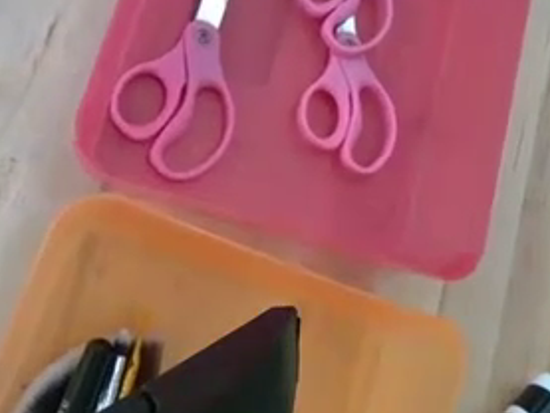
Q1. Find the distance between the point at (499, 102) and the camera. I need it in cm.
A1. 32.2

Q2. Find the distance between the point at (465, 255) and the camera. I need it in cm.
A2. 30.4

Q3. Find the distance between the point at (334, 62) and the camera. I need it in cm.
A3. 34.5

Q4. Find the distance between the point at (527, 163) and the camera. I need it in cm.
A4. 39.5

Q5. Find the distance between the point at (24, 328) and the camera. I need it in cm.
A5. 29.6

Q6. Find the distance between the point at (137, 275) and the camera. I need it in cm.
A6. 31.2

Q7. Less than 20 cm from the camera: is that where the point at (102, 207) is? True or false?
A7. False

